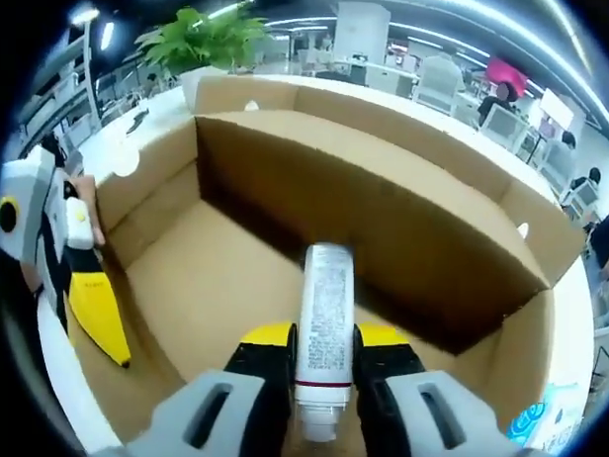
camera range to the spot at (308, 400): 0.068 metres
estimated depth of the spot at (155, 309): 0.127 metres
closer one (the spot at (426, 260), the spot at (224, 313)): The spot at (426, 260)
the spot at (393, 199) camera range: 0.091 metres
straight-line distance the spot at (454, 327) to the spot at (393, 199): 0.110 metres
